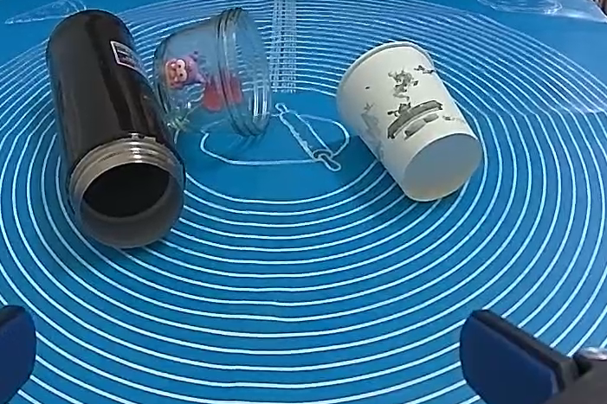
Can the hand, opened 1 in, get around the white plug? no white plug in view
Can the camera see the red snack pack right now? no
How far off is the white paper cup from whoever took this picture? 13.6 in
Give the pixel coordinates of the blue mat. 336,286
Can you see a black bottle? yes
